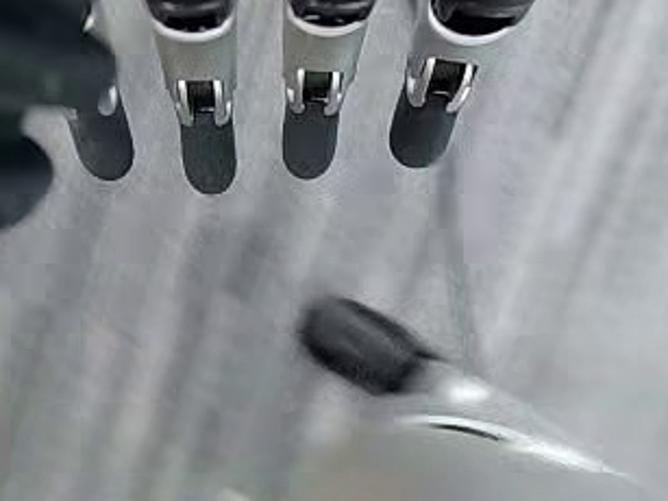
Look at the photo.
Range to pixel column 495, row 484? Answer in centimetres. 20.1 centimetres
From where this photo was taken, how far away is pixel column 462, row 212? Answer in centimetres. 62.1 centimetres
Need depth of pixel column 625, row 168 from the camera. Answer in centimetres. 64.1 centimetres
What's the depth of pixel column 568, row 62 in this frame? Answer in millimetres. 637 millimetres
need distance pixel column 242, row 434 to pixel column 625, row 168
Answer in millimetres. 386 millimetres
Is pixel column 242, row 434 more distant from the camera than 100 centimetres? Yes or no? no
